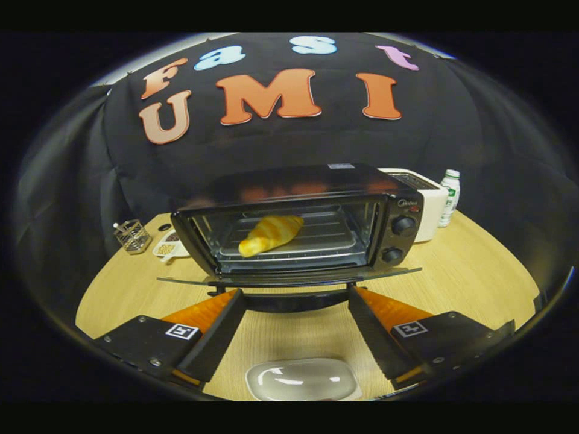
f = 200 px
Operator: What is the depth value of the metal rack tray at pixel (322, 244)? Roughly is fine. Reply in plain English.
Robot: It's roughly 362 millimeters from the lens.
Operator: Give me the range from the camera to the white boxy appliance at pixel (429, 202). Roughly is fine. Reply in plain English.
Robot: It's about 343 millimeters away.
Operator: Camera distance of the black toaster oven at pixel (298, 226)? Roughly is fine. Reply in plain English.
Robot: Roughly 396 millimeters from the viewpoint.
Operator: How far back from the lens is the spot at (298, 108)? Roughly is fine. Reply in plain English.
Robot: I'd say 604 millimeters.
